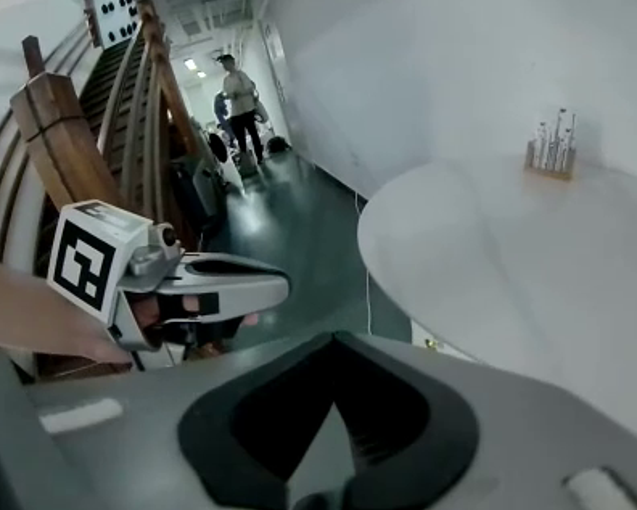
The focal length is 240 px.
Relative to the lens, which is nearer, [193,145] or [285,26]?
[285,26]

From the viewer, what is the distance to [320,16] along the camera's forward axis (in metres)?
1.12

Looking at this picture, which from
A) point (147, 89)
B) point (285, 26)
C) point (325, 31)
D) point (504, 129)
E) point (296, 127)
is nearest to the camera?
point (504, 129)

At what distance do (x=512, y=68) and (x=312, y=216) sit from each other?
175.1 cm

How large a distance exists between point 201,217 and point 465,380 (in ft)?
7.45

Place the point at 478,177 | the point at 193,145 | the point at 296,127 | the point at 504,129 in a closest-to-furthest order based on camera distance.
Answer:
the point at 478,177 < the point at 504,129 < the point at 193,145 < the point at 296,127

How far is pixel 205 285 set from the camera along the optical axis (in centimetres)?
17.9

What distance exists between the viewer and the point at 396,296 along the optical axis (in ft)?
0.94

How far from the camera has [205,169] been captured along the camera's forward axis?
213.3 cm

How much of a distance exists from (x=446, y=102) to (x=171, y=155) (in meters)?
2.32

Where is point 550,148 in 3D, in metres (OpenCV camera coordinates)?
(0.465, -0.193, 0.333)

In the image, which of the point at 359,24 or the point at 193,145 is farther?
the point at 193,145

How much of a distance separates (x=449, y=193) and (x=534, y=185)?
178 millimetres

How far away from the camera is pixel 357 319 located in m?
1.20

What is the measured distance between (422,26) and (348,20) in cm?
59.2

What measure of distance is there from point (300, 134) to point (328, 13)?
6.362ft

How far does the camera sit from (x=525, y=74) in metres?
0.39

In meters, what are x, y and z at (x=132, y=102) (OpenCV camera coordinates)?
(-1.117, -0.842, 1.061)

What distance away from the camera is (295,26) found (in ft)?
5.03

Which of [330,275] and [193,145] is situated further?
[193,145]

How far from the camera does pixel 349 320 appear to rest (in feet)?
3.97

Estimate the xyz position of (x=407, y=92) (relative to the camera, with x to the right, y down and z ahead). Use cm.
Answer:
(38.2, -68.6, 84.9)

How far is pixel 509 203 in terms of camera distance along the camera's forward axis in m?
0.35
